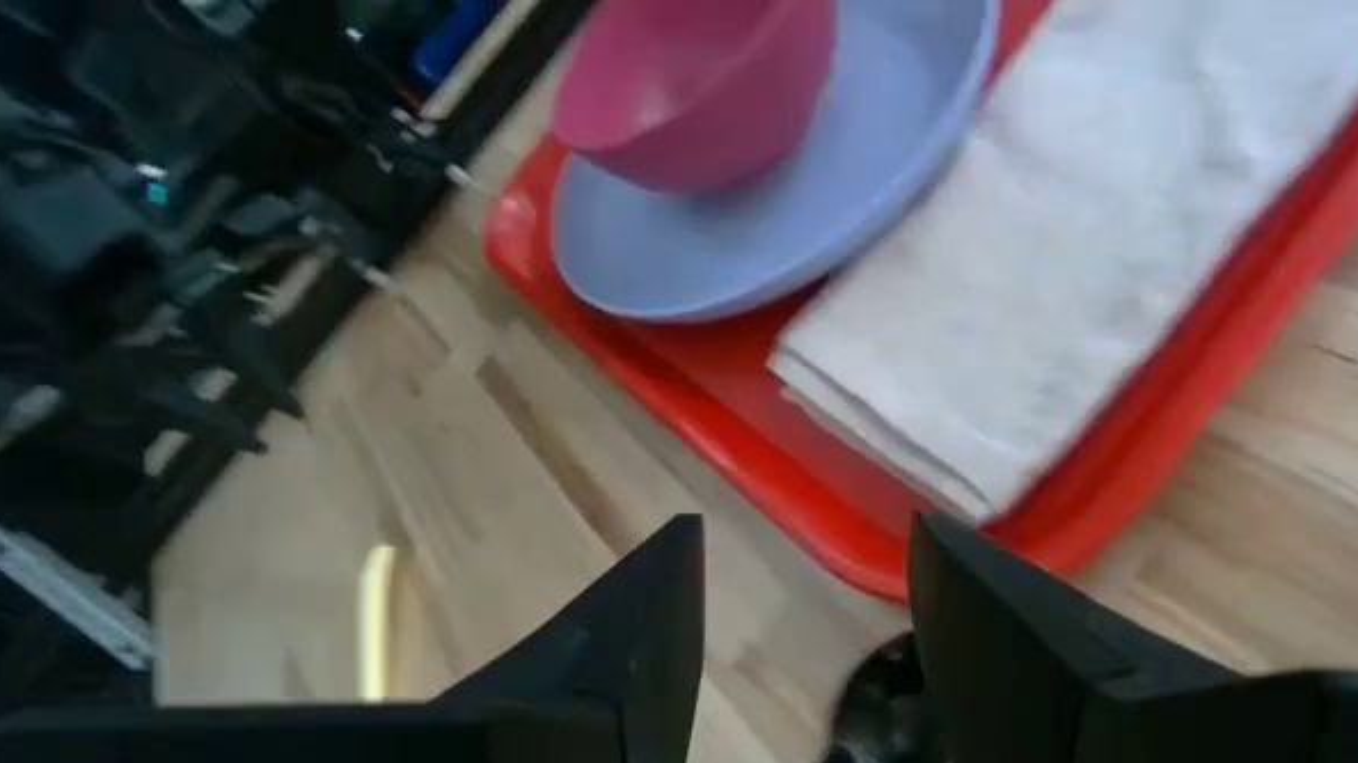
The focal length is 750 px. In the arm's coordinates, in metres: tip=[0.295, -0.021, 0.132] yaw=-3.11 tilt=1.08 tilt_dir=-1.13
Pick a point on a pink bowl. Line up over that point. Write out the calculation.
Pink bowl: pixel (690, 101)
Spot straight below the gripper: (1074, 709)
Gap right in the picture ≈ -0.067 m
Gap up in the picture ≈ 0.219 m
Picture right, in the arm's axes = (cos(yaw), sin(yaw)) = (cos(-3.11), sin(-3.11)) = (-1.000, -0.032)
Picture up, in the arm's axes = (-sin(yaw), cos(yaw)) = (0.032, -1.000)
Move = gap right × picture right + gap up × picture up = -0.067 × (-1.000, -0.032) + 0.219 × (0.032, -1.000) = (0.074, -0.217) m
New position = tip + move = (0.295, -0.021) + (0.074, -0.217) = (0.369, -0.238) m
Length of the move = √(0.074² + (-0.217)²) = 0.229 m
Lined up before the move (within 0.02 m)? 0.229 ≥ 0.02, so no
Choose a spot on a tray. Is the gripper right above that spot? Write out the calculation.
Tray: pixel (690, 367)
Spot straight below the gripper: (1074, 709)
Gap right in the picture ≈ -0.132 m
Gap up in the picture ≈ 0.167 m
Picture right, in the arm's axes = (cos(yaw), sin(yaw)) = (cos(-3.11), sin(-3.11)) = (-1.000, -0.032)
Picture up, in the arm's axes = (-sin(yaw), cos(yaw)) = (0.032, -1.000)
Move = gap right × picture right + gap up × picture up = -0.132 × (-1.000, -0.032) + 0.167 × (0.032, -1.000) = (0.137, -0.163) m
New position = tip + move = (0.295, -0.021) + (0.137, -0.163) = (0.432, -0.184) m
Length of the move = √(0.137² + (-0.163)²) = 0.213 m
Lined up (within 0.02 m)? 0.213 ≥ 0.02, so no
